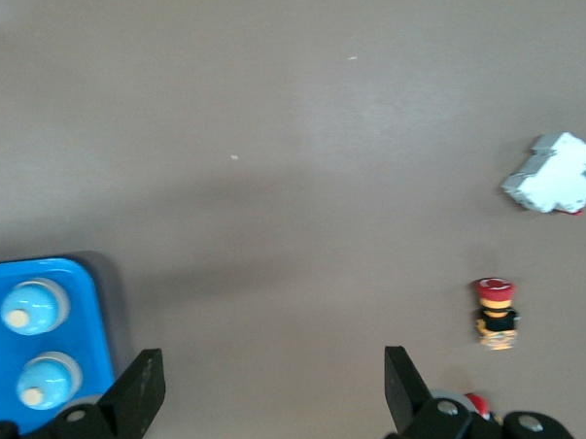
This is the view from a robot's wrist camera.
Depth of the spot at (x=108, y=221) from the viewer? Answer in a sentence.
Seen from the camera, the spot at (x=108, y=221) lies at a depth of 43.7 cm.
Please give distance of the white block at pixel (x=554, y=172) from the spot at (x=108, y=221). Answer in a sentence.
The real-world distance between the white block at pixel (x=554, y=172) and the spot at (x=108, y=221) is approximately 49.2 cm.
What distance is the white block at pixel (x=554, y=172) from the camera at? Answer in a sentence.
The range from the camera to the white block at pixel (x=554, y=172) is 38.5 cm.
How far from the camera would you say the red push button at pixel (x=497, y=312) is? Answer in a sentence.
The distance between the camera and the red push button at pixel (x=497, y=312) comes out to 41.9 cm.
How far from the camera would you say the spot at (x=19, y=143) is? Tell me briefly.
The spot at (x=19, y=143) is at a depth of 42.3 cm.
Can you measure the spot at (x=179, y=341) to the red push button at pixel (x=497, y=312)? Answer in a sentence.
The distance separating the spot at (x=179, y=341) and the red push button at pixel (x=497, y=312) is roughly 37.5 cm.
Camera-to-spot at (x=350, y=383) range? Answer in a sentence.
By my estimate, the spot at (x=350, y=383) is 46.7 cm from the camera.
